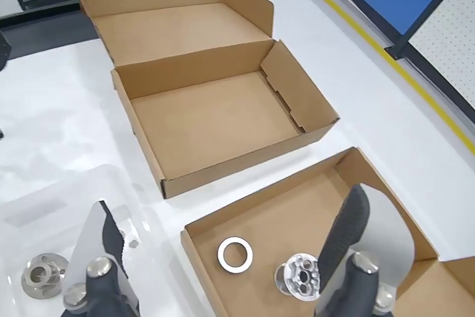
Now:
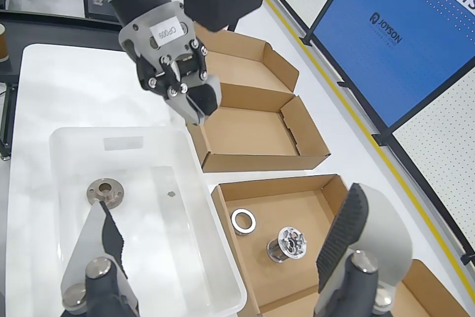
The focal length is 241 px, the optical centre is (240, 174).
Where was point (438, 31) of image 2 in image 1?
out of view
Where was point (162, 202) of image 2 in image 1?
hidden
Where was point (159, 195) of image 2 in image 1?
hidden
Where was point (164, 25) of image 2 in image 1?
out of view
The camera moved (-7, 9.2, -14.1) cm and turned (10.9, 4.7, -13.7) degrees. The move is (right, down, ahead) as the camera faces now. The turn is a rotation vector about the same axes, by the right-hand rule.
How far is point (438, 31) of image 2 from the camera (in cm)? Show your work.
Same point in image 1: out of view, so can't triangulate
Depth by eye ≈ 85.0 cm
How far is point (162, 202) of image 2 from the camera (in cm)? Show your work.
Same point in image 1: hidden, so can't triangulate
Depth by eye ≈ 40.2 cm
